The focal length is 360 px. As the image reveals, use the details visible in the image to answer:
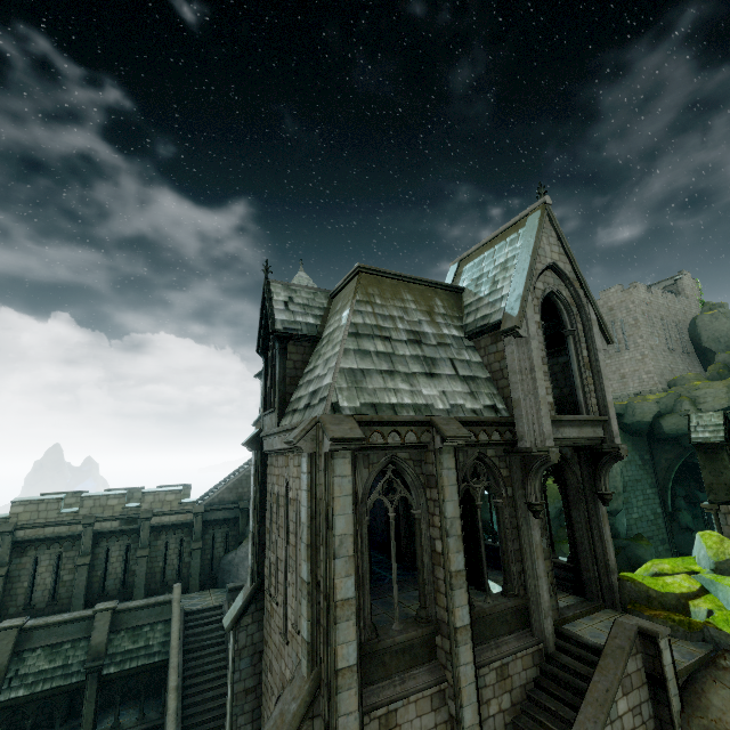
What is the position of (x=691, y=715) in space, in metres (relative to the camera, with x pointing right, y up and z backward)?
(7.73, -8.30, -8.63)

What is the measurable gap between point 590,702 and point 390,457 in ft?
23.4

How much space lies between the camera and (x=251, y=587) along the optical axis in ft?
44.3

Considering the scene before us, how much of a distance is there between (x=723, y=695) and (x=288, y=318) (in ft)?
52.9

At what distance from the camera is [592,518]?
1327 cm

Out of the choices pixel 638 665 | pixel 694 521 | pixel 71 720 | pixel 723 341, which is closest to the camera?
pixel 638 665

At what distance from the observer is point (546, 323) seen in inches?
622

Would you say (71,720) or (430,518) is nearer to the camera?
(430,518)

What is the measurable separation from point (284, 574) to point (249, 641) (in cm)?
389

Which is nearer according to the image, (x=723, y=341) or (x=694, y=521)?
(x=694, y=521)

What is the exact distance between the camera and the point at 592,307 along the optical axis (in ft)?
46.7

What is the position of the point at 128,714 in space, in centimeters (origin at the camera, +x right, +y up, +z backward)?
(-1218, -1799, -1878)

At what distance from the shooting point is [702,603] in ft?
36.6

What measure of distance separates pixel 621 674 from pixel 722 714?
2.40 meters

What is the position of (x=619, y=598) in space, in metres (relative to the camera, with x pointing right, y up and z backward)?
(8.79, -8.04, -12.59)

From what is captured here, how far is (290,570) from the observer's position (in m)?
11.2

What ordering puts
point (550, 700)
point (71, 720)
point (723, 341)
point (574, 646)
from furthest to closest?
point (723, 341) → point (71, 720) → point (574, 646) → point (550, 700)

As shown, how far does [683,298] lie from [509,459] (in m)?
48.6

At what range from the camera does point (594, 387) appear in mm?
13484

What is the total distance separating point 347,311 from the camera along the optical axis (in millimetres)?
12570

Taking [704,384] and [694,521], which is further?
[694,521]

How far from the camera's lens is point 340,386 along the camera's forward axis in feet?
33.0

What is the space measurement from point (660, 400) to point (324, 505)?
3727 centimetres
